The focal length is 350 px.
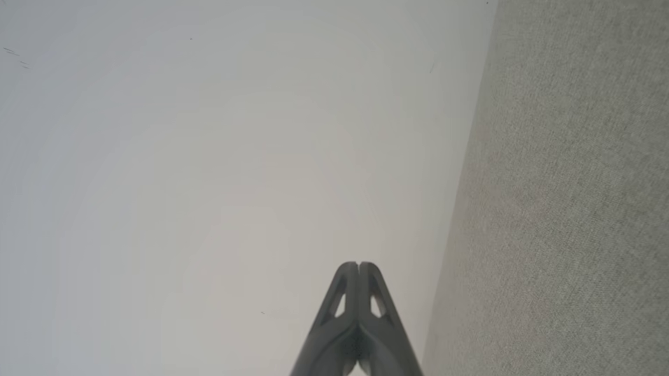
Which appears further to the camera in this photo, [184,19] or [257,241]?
[257,241]

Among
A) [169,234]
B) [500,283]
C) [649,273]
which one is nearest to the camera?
[649,273]

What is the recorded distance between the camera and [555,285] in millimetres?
196

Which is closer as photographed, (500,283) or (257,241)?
(500,283)

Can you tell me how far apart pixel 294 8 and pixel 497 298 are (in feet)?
1.50

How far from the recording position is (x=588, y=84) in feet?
0.59

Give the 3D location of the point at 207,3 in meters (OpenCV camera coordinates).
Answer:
(-0.176, -0.257, 0.506)

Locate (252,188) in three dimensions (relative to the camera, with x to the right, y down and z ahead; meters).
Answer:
(-0.140, 0.002, 0.613)

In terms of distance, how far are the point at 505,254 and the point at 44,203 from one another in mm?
732

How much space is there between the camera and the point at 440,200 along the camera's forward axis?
2.046 ft

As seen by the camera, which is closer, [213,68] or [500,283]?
[500,283]

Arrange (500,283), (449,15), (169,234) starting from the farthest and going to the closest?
1. (169,234)
2. (449,15)
3. (500,283)

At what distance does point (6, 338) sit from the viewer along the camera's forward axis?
0.74 m

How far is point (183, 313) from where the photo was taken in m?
0.72

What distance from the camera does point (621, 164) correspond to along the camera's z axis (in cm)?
15.4

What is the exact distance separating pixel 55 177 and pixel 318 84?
46.7 cm

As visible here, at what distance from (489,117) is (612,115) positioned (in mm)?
159

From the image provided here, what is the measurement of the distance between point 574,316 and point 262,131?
19.50 inches

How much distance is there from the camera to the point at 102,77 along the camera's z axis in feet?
1.76

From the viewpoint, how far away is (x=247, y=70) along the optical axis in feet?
1.77

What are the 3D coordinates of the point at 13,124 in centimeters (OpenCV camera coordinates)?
(-50.4, -10.1, 56.3)

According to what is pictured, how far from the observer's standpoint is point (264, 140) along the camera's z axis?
0.58 m

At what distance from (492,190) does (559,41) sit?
0.405 feet
